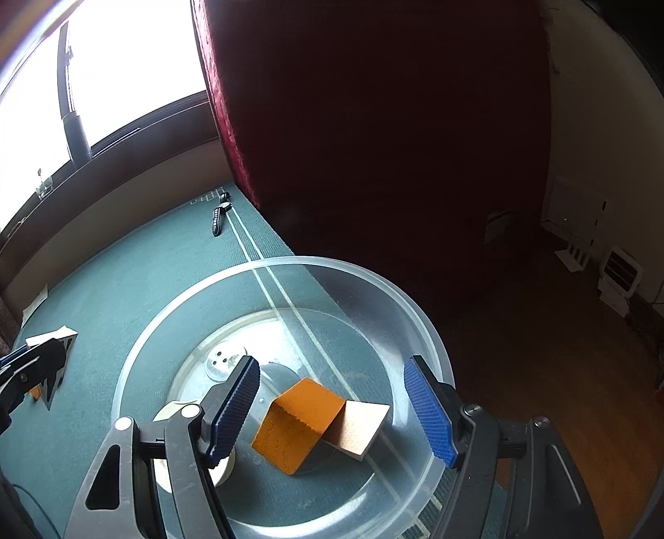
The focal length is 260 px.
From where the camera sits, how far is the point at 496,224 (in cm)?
86.7

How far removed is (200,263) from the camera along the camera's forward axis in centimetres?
29.0

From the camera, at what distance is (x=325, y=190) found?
46.1cm

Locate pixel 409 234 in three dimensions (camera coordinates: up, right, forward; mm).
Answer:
(147, 195, 628)

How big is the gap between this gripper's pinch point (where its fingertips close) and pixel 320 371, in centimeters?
4.1

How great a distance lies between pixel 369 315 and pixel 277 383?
0.079 m

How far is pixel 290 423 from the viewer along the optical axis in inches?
4.60

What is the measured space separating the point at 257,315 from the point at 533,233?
1703mm

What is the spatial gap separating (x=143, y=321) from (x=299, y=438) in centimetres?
22.8

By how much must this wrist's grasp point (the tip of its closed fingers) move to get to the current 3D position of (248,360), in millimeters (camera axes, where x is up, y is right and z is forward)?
(6, -39, -22)

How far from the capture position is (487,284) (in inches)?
41.43

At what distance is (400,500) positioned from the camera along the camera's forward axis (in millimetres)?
96

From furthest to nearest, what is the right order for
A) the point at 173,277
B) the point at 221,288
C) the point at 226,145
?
the point at 226,145, the point at 173,277, the point at 221,288

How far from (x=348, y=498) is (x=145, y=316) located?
26.9cm

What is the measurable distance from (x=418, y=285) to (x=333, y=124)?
0.528 metres

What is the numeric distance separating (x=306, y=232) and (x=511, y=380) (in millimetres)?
862

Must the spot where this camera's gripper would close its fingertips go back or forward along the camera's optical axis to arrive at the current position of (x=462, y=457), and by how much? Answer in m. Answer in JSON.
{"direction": "back", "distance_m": 0.074}

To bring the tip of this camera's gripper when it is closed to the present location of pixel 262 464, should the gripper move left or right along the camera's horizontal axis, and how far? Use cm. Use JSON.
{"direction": "left", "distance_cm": 4.3}

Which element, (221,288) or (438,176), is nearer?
(221,288)

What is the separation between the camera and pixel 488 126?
589mm

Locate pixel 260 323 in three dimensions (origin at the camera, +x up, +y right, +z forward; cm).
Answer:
(-2.6, -6.1, 20.4)

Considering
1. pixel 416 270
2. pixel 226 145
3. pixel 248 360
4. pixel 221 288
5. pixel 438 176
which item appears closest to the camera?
pixel 248 360

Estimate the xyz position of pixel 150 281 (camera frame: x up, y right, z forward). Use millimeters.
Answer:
(14, -249, 283)

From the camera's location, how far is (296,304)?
0.214 meters

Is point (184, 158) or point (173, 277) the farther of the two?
point (184, 158)

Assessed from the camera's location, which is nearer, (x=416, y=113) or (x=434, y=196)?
(x=416, y=113)

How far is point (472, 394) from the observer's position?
73.5 cm
